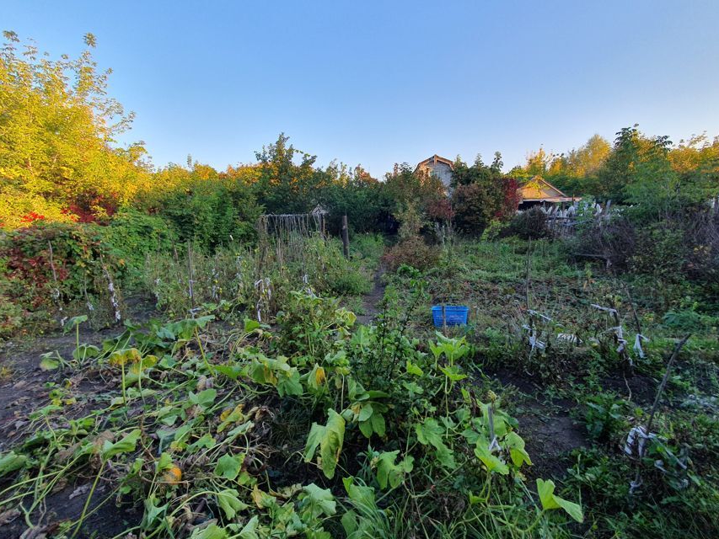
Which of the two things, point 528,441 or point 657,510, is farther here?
point 528,441

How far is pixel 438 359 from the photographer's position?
6.02 ft

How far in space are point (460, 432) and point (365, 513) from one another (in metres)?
0.54

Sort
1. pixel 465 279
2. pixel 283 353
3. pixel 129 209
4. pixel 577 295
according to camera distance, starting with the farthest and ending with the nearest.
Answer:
pixel 129 209
pixel 465 279
pixel 577 295
pixel 283 353

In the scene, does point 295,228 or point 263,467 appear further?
point 295,228

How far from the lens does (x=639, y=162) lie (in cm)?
848

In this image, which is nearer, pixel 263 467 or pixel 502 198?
pixel 263 467

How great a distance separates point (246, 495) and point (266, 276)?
2910 mm

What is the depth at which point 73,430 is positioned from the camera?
1.52 metres

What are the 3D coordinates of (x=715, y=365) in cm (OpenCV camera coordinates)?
(253, 68, 206)

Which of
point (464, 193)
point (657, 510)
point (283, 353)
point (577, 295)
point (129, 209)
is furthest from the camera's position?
point (464, 193)

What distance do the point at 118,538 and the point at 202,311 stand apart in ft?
8.19

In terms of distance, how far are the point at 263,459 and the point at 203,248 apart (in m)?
7.70

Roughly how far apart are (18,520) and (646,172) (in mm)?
10109

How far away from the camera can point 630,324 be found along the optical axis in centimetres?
323

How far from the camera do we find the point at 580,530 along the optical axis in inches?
46.2

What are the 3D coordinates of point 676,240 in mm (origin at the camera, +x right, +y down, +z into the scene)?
(5010, -464, 4601)

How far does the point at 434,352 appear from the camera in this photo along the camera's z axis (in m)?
1.47

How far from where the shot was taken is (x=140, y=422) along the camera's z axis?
4.75 feet

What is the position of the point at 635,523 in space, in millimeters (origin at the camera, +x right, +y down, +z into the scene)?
(1070, 983, 1137)

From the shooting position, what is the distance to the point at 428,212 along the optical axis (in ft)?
36.4

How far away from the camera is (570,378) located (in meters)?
2.18

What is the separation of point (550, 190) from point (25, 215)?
26310mm
